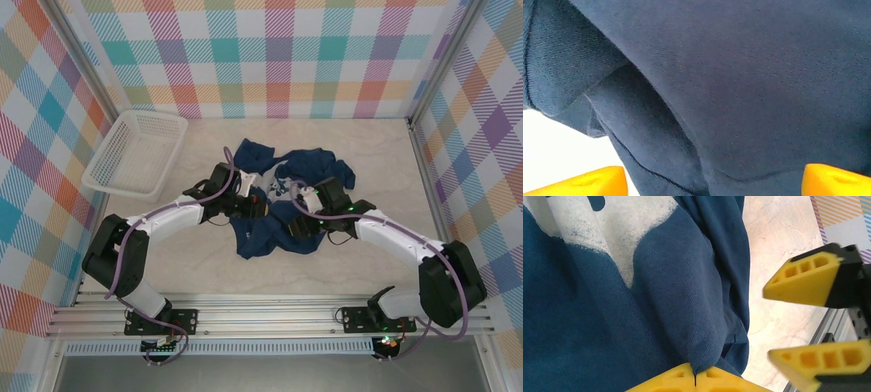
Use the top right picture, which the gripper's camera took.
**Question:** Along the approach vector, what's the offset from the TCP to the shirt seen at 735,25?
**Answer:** ~40mm

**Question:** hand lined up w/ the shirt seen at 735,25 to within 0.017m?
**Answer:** no

